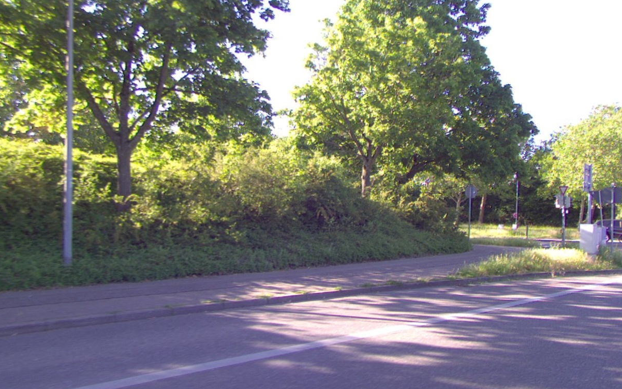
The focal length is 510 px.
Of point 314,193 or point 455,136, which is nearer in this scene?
point 314,193

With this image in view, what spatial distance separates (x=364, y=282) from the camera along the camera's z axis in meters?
11.9

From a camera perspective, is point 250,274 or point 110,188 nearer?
point 250,274

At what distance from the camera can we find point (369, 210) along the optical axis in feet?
63.4

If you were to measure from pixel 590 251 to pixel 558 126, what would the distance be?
6589cm

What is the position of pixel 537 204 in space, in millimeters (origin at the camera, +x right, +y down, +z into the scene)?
(33757, 1551, 78397)

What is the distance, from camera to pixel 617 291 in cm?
1198

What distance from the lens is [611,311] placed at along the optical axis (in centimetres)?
925

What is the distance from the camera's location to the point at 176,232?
13.5m

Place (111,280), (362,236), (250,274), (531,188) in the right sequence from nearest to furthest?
(111,280) → (250,274) → (362,236) → (531,188)

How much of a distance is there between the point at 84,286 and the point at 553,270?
1309 cm

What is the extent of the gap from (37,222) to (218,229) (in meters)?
4.72

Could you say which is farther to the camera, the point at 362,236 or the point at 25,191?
the point at 362,236

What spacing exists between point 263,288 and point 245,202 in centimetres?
527

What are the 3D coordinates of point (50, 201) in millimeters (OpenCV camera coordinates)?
(-6239, 161, 12063)

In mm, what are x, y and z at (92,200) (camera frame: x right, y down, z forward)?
(-5596, 162, 12933)

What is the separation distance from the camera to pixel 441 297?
10755mm

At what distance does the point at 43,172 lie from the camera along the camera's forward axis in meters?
14.1

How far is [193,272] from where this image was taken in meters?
12.2

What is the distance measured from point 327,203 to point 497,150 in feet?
49.0

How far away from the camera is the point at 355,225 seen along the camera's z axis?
17930 mm

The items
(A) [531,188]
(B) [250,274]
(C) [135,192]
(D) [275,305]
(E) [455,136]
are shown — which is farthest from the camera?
(A) [531,188]

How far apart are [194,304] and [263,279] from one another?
3.07 meters
